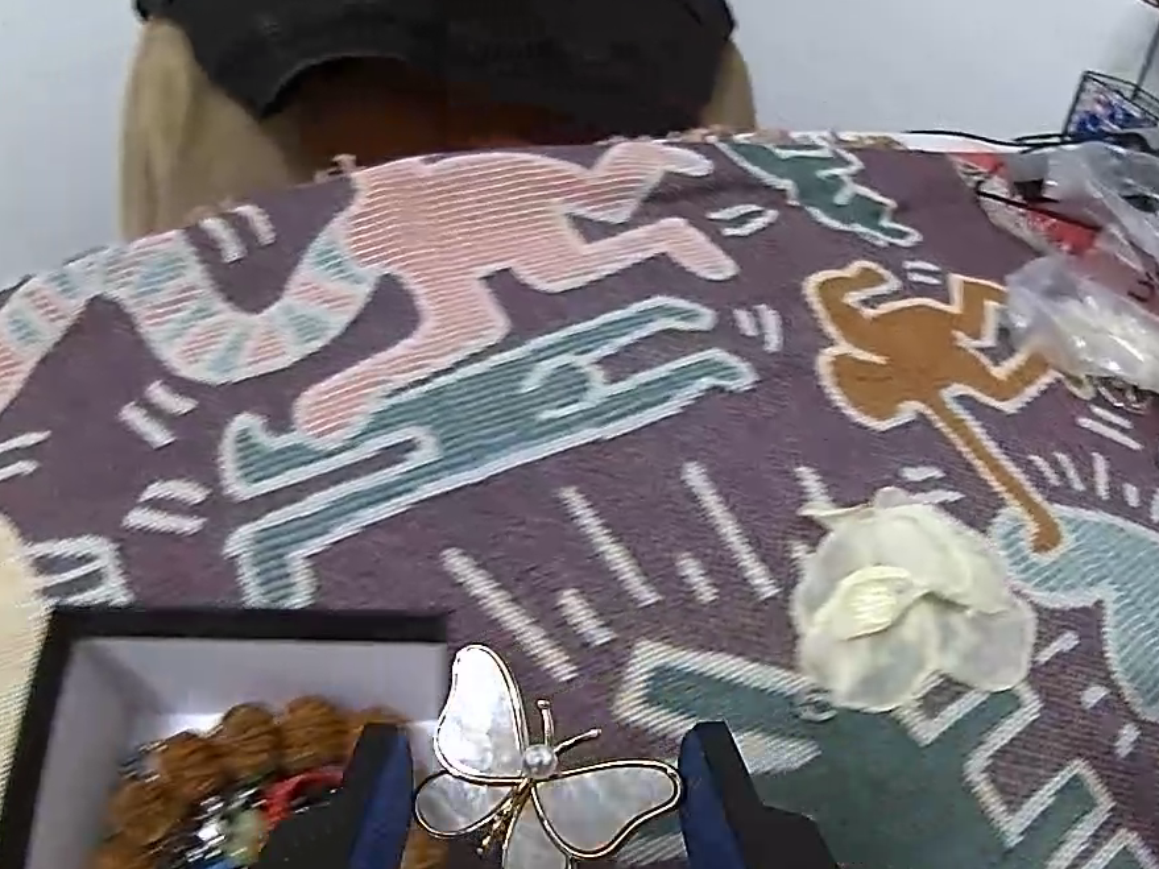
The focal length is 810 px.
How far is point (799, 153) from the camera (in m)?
0.45
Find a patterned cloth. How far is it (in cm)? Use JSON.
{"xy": [550, 400], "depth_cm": 31.7}
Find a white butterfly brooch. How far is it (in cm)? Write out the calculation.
Position in the image: (506, 786)
Edges: (437, 730), (617, 847)
Size in the image = sqrt((617 - 437)**2 + (847 - 730)**2) = 215 px
Actual size ~ 3.4 cm
Distance from the camera = focal length * actual size / size in the image = 810 * 3.4 / 215 = 12.8 cm
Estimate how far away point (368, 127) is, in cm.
53.9
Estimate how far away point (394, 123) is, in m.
0.56
